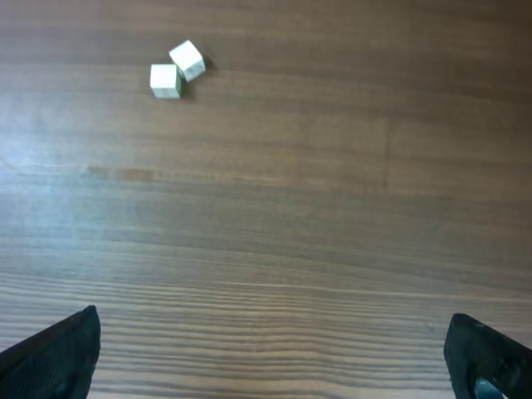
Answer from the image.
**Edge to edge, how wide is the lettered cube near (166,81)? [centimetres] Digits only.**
3.7

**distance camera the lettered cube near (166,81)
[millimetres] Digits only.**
435

